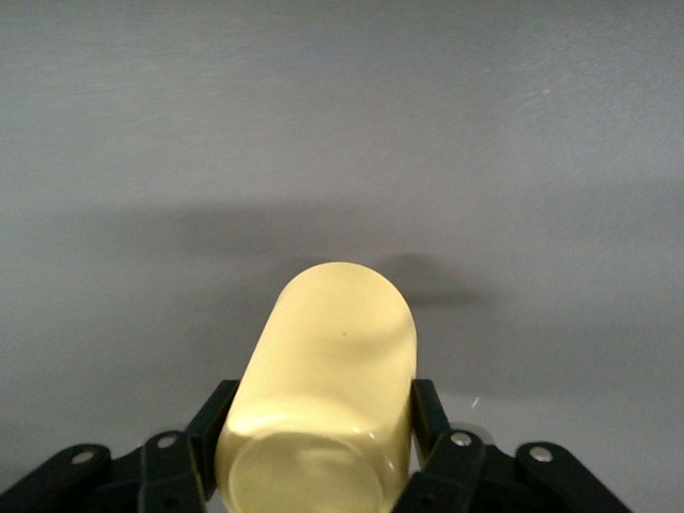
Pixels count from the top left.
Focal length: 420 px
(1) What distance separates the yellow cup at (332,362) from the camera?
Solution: 12.6 centimeters from the camera.
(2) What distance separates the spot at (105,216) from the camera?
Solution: 24.0 centimeters from the camera.
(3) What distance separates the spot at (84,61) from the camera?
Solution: 21.7 centimeters from the camera.
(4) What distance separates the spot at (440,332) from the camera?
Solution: 23.7 centimeters from the camera.
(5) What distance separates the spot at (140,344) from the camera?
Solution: 26.2 centimeters from the camera.
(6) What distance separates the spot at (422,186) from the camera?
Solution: 21.6 centimeters from the camera.
